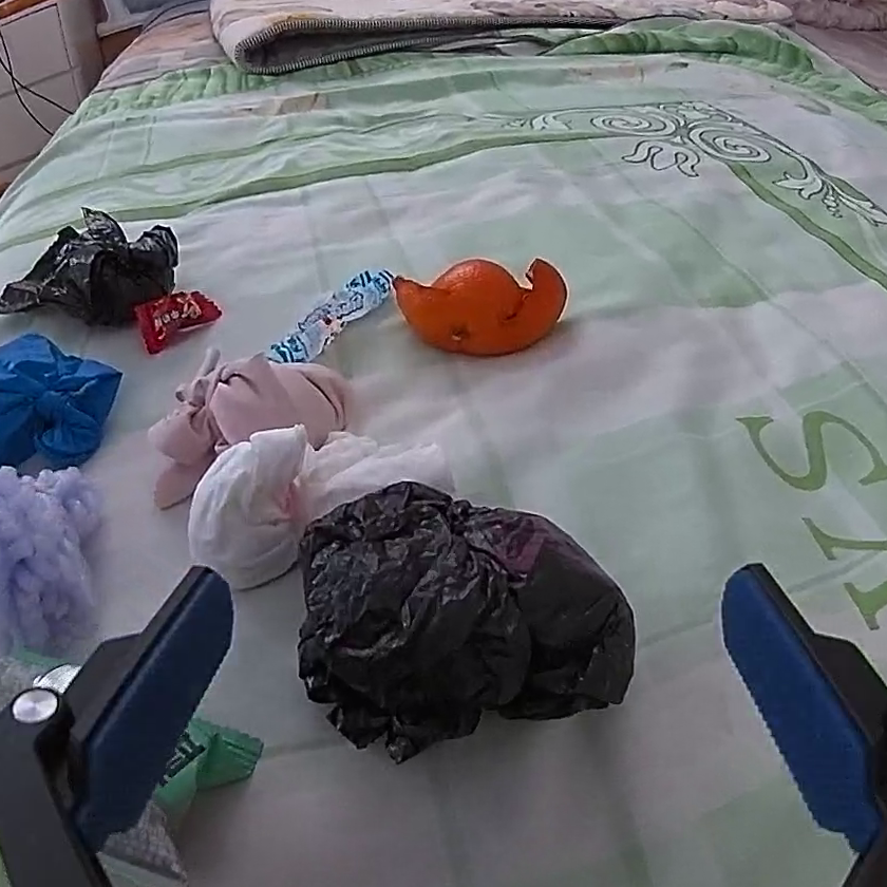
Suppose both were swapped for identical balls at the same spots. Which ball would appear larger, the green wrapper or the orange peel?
the green wrapper

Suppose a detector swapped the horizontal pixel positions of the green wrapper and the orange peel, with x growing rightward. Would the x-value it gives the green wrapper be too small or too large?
too large

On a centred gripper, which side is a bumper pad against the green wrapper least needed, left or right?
right

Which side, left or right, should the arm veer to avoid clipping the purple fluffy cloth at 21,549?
right

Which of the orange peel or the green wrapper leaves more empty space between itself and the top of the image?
the green wrapper

